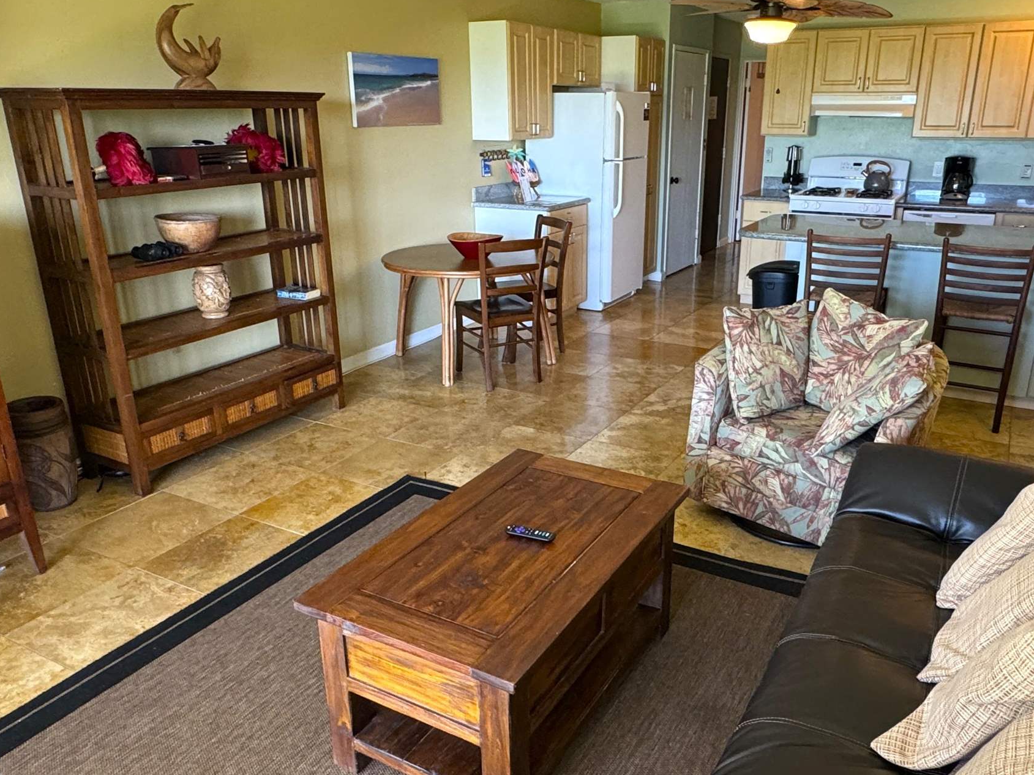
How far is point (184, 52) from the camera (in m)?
3.463
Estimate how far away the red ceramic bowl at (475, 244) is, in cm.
486.3
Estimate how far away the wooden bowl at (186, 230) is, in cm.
356.8
